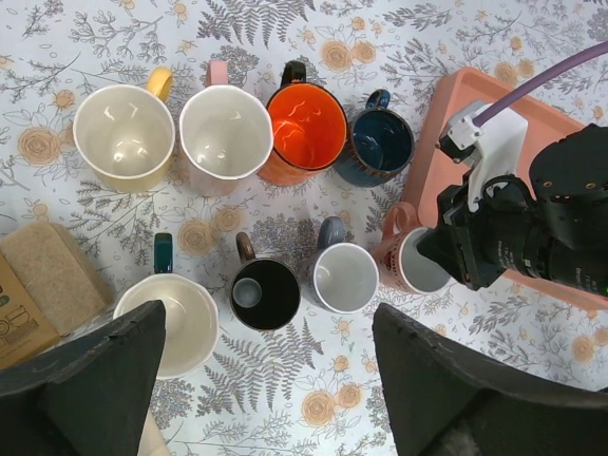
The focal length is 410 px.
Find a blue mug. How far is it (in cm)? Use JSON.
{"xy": [377, 153], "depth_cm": 50.6}
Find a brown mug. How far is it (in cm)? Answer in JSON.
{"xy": [407, 271], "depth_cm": 43.8}
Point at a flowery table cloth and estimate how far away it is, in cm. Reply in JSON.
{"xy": [281, 422], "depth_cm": 45.7}
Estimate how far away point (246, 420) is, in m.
0.447
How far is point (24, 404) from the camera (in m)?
0.065
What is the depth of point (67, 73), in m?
0.426
